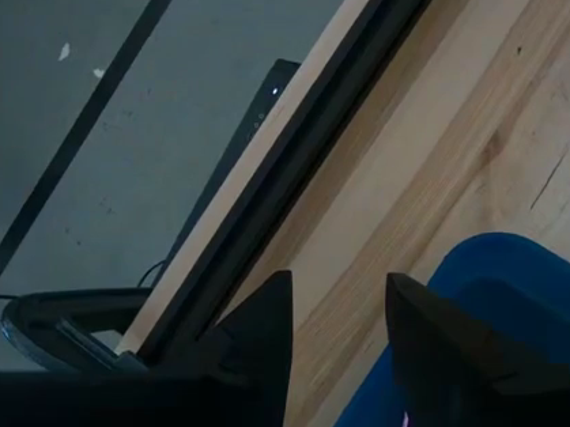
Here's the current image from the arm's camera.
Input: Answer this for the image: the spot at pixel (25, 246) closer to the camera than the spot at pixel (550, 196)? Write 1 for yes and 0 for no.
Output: 0
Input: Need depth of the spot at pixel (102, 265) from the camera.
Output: 1.3 metres
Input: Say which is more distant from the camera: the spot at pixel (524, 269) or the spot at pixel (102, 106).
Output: The spot at pixel (102, 106)
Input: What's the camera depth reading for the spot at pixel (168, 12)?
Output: 1.3 metres
